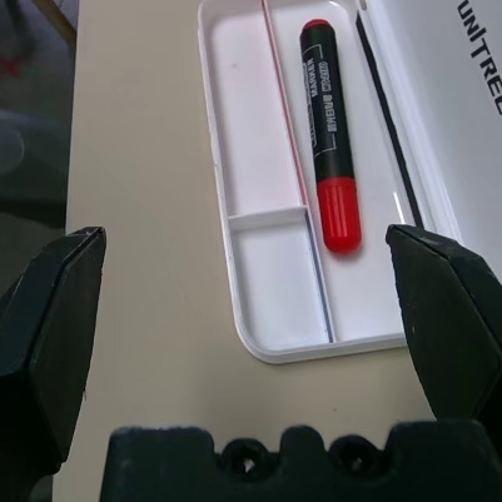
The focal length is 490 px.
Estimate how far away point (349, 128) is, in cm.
24.1
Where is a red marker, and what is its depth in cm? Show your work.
Location: (339, 215)
Opposite edges: (312, 139), (346, 134)
Size in pixels = sqrt((346 - 312)**2 + (139 - 134)**2) = 34 px
Real size ~ 1.6 cm
Distance = focal length * real size / size in pixels = 490 * 1.6 / 34 = 23.1 cm
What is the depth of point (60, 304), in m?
0.090
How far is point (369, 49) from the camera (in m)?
0.253
